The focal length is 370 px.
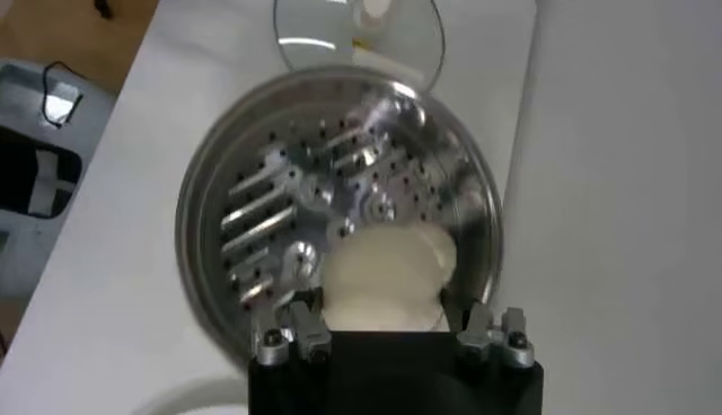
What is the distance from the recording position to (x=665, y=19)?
473 millimetres

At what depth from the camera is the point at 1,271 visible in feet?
2.735

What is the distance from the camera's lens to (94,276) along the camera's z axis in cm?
45.2

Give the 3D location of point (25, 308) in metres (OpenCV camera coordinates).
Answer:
(-0.776, 0.226, 0.837)

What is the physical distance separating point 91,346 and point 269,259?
269 millimetres

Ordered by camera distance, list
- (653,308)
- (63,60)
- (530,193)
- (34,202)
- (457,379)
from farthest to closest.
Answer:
1. (63,60)
2. (34,202)
3. (530,193)
4. (653,308)
5. (457,379)

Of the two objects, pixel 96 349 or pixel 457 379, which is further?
pixel 96 349

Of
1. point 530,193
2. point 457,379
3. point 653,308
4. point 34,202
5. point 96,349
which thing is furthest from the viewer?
point 34,202

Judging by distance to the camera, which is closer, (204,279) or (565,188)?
(204,279)

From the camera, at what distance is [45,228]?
0.857 meters

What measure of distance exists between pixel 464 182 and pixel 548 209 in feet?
0.688

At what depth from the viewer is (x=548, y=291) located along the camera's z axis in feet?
1.605

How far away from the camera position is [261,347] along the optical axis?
0.462 feet

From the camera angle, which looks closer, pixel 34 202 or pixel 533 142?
pixel 533 142

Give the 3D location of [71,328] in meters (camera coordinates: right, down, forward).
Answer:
(-0.351, 0.143, 0.438)

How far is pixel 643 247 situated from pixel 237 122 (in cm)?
43.6

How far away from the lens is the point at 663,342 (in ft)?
1.190

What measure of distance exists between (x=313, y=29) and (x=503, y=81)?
0.351 metres

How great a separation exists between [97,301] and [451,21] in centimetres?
68.8

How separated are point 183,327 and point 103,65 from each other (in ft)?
3.515

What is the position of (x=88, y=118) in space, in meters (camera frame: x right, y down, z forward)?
(-0.712, -0.232, 0.942)

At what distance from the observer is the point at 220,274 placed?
0.354 m

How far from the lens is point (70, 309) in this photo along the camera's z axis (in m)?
0.441
